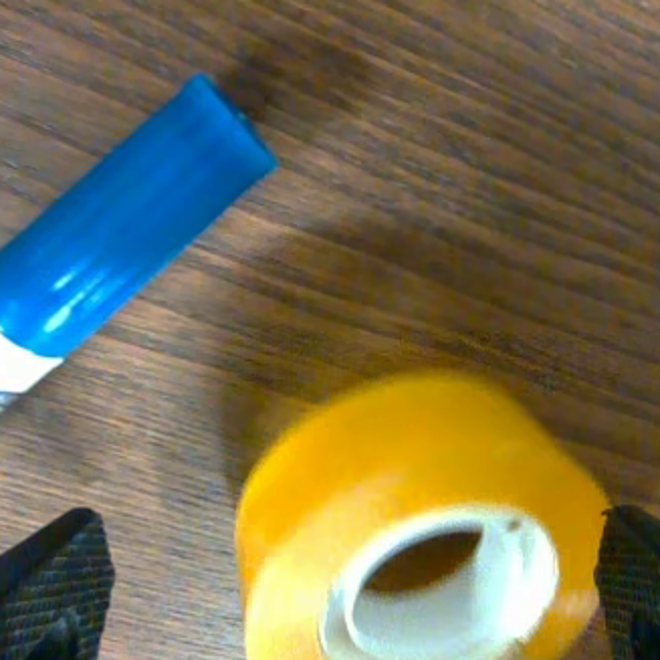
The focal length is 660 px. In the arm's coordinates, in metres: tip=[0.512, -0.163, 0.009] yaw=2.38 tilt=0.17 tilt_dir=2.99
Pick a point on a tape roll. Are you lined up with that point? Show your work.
Tape roll: pixel (422, 515)
Going straight down, the gripper lands at: (356, 540)
Gap right in the image: about 0.009 m
Gap up in the image: about 0.007 m
Image right, in the arm's axes = (cos(yaw), sin(yaw)) = (cos(2.38), sin(2.38)) = (-0.724, 0.690)
Image up, in the arm's axes = (-sin(yaw), cos(yaw)) = (-0.690, -0.724)
Move = gap right * image right + gap up * image up = 0.009 * (-0.724, 0.690) + 0.007 * (-0.690, -0.724) = (-0.011, 0.001) m
Goal = tip + move = (0.512, -0.163) + (-0.011, 0.001) = (0.501, -0.162) m
Length of the move = sqrt((-0.011)^2 + 0.001^2) = 0.011 m
Lined up (within 0.02 m)? 0.011 < 0.02, so yes
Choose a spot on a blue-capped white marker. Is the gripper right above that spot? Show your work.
Blue-capped white marker: pixel (148, 198)
Going straight down, the gripper lands at: (356, 540)
Gap right in the image: about -0.024 m
Gap up in the image: about 0.050 m
Image right, in the arm's axes = (cos(yaw), sin(yaw)) = (cos(2.38), sin(2.38)) = (-0.724, 0.690)
Image up, in the arm's axes = (-sin(yaw), cos(yaw)) = (-0.690, -0.724)
Move = gap right * image right + gap up * image up = -0.024 * (-0.724, 0.690) + 0.050 * (-0.690, -0.724) = (-0.017, -0.053) m
Goal = tip + move = (0.512, -0.163) + (-0.017, -0.053) = (0.495, -0.216) m
Length of the move = sqrt((-0.017)^2 + (-0.053)^2) = 0.056 m
Lined up (within 0.02 m)? 0.056 >= 0.02, so no
